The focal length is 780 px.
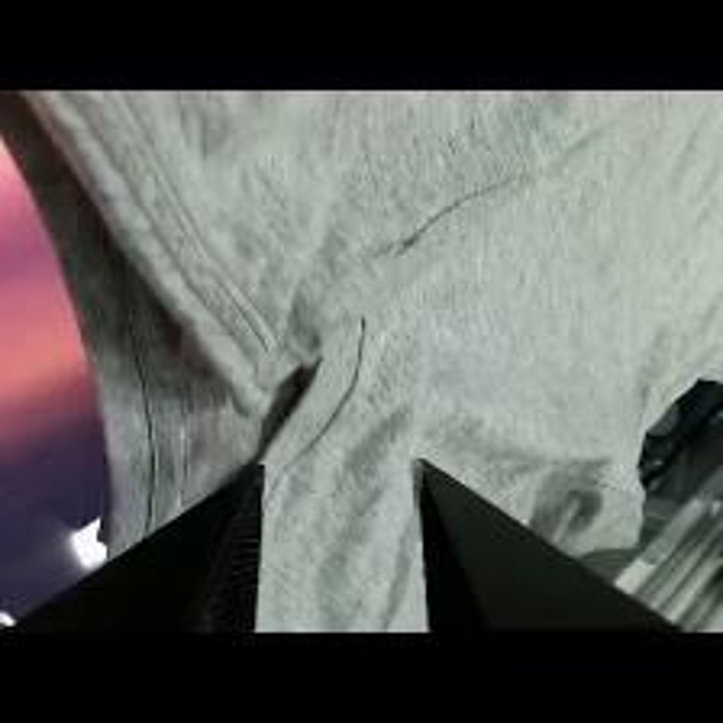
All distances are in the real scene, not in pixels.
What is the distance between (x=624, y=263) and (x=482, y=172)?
0.12 metres

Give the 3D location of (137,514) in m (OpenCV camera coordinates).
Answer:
(-0.052, 0.037, 0.202)

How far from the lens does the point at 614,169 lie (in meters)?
0.30

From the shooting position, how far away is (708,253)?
1.324ft

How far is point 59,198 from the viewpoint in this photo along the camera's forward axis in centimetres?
15.6

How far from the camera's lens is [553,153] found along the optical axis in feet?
0.89

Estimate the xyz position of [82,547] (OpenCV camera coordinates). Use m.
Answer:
(-0.064, 0.043, 0.194)

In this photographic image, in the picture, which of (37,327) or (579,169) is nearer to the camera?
(37,327)

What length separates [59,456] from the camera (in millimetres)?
179

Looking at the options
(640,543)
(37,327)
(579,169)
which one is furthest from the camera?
(640,543)

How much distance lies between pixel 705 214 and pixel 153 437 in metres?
0.31

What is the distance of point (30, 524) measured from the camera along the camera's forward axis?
181mm

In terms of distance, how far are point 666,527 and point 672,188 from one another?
0.956ft

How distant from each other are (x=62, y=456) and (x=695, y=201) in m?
0.32

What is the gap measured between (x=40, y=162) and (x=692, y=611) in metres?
0.69

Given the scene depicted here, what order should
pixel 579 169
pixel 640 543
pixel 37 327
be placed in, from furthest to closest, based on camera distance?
pixel 640 543 → pixel 579 169 → pixel 37 327

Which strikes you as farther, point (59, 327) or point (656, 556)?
point (656, 556)

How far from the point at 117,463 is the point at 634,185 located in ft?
0.78

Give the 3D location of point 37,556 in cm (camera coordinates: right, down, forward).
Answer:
(-7.2, 4.4, 18.5)

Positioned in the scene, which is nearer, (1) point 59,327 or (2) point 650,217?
(1) point 59,327

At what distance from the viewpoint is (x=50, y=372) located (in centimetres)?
16.9

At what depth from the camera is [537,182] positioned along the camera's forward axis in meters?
0.27

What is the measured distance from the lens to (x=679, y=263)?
383 millimetres
